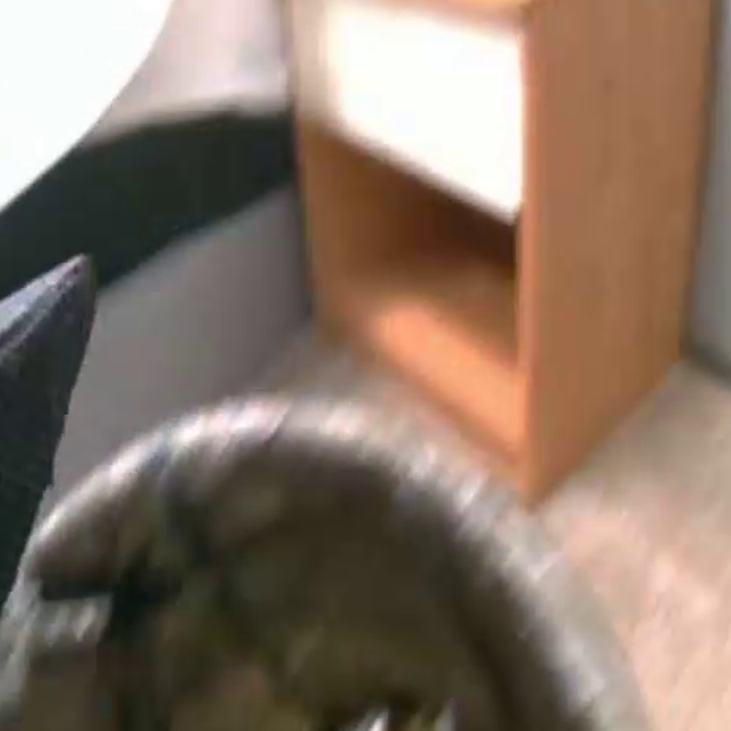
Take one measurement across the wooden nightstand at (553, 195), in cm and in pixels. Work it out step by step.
Physical size: about 46.9 cm
Opposite edges: (305, 216), (699, 184)
Size in pixels = sqrt((699 - 305)^2 + (216 - 184)^2) = 395 px
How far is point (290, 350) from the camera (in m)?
1.056
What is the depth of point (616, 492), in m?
0.859
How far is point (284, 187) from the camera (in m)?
0.986
